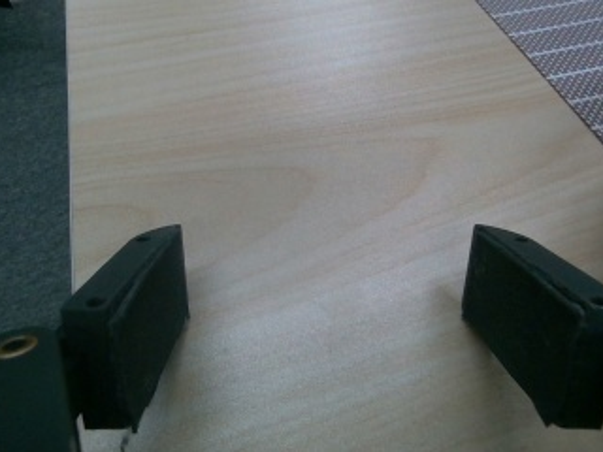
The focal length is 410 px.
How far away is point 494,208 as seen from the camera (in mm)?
122

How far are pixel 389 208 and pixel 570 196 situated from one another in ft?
0.182

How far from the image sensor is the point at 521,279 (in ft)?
0.248

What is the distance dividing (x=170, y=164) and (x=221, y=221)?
0.027m

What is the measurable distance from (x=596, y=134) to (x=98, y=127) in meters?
0.166

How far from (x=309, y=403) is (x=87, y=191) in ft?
0.290

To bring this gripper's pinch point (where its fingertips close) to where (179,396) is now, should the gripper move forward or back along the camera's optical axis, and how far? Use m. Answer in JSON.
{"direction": "back", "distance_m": 0.020}

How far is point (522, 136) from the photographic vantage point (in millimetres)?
137

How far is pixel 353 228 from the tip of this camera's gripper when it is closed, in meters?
0.012

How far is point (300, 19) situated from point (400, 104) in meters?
0.058

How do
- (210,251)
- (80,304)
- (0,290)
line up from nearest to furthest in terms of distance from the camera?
1. (80,304)
2. (210,251)
3. (0,290)

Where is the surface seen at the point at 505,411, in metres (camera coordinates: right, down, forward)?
(0.047, 0.042, 0.094)

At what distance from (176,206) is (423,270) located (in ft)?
0.237

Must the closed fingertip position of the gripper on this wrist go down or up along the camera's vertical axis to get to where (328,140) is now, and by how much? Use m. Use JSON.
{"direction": "up", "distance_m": 0.035}

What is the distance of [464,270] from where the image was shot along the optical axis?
11.2cm

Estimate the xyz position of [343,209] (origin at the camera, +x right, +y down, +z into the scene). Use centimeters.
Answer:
(1.2, -0.5, 12.0)

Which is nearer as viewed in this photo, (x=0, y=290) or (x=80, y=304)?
(x=80, y=304)

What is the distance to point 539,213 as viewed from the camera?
0.400 ft

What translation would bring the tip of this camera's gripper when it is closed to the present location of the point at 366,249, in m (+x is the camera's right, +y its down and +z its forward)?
(0.012, -0.001, 0.000)

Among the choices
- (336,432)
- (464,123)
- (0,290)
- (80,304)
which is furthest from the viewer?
(0,290)

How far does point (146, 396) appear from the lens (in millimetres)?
72

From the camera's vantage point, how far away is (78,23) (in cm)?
16.1

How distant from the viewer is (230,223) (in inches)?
4.61

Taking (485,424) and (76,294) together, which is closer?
(76,294)

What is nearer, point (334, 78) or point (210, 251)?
point (210, 251)

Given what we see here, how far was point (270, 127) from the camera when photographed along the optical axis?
136 millimetres

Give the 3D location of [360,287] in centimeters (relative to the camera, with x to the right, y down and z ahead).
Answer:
(1.6, 1.6, 10.8)
